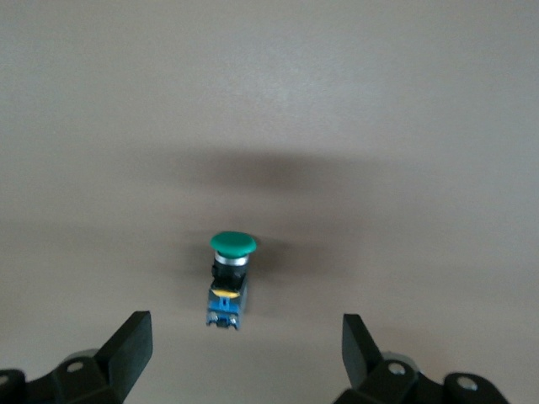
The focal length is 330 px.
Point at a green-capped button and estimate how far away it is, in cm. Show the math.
Location: (232, 244)
Edge pixels: (210, 245), (256, 245)
Size in the image = 256 - 210 = 46 px
Real size: about 3.7 cm
Distance from the camera = focal length * real size / size in the image = 330 * 3.7 / 46 = 26.5 cm
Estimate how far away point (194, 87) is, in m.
0.263
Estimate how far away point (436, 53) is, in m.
0.250
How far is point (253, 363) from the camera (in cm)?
32.0
